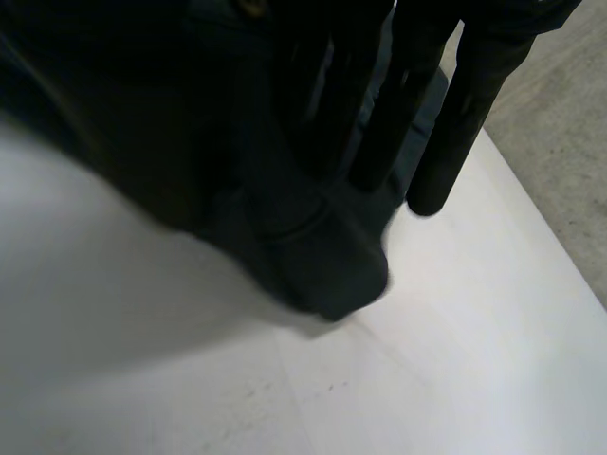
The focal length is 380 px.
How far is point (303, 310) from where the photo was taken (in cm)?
21.2

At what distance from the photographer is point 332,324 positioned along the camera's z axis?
0.721ft

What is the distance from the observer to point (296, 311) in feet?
0.690
